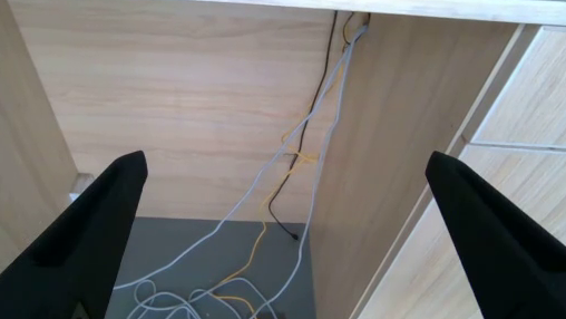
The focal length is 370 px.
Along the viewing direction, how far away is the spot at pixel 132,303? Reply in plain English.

106.7 cm or so.

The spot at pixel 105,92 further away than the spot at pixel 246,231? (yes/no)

no

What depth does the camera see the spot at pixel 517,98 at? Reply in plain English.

Depth: 36.1 cm.

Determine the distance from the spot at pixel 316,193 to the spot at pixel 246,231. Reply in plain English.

approx 27.9 cm

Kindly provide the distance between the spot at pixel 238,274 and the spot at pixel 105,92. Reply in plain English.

About 64.7 cm, straight-line.

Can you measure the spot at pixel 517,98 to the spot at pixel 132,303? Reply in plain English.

About 107.6 cm apart.

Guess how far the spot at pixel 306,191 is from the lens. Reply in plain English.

I'd say 117.6 cm.

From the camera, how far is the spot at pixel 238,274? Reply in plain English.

Roughly 114.6 cm from the viewpoint.

